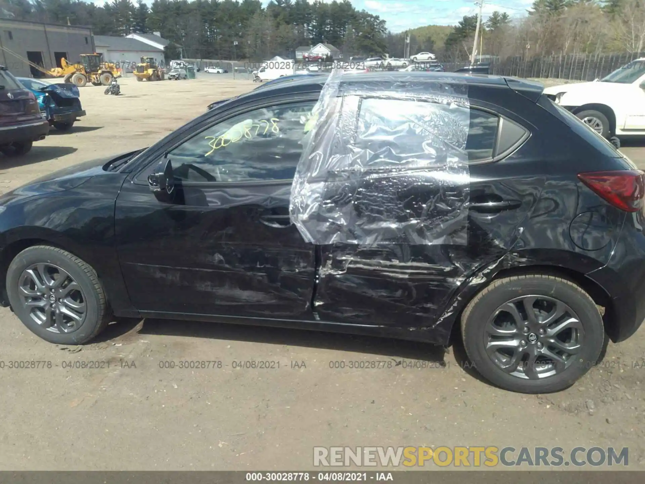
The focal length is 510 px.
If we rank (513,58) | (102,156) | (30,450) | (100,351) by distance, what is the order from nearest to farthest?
(30,450)
(100,351)
(102,156)
(513,58)

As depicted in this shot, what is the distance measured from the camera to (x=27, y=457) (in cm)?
259

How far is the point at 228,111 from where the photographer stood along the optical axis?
308 cm

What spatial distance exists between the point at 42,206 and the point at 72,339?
3.04 feet

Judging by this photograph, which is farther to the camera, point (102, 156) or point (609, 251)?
point (102, 156)

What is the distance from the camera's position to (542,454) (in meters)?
2.60

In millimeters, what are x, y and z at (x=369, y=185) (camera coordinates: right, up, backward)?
(262, 316, -2846)

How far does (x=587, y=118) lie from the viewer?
10.5 metres

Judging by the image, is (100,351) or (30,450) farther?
(100,351)

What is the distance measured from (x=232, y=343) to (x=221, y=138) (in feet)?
4.67

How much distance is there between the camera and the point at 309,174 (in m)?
2.92

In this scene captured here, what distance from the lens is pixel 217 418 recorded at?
2.86 meters

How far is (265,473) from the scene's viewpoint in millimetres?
2508

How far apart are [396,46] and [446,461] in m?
51.7

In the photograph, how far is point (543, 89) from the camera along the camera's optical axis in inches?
120

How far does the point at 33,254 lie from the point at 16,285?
30 centimetres

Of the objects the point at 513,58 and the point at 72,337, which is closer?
the point at 72,337

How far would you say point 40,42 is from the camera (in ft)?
212

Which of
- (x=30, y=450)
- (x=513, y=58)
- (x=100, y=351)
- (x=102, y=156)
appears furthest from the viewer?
(x=513, y=58)

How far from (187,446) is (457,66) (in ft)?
107

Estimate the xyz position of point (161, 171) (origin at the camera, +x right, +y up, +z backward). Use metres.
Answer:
(-0.95, 0.41, -3.00)

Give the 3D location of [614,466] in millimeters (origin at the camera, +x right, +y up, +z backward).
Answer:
(1445, -1110, -2516)

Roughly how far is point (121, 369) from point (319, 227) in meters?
1.64
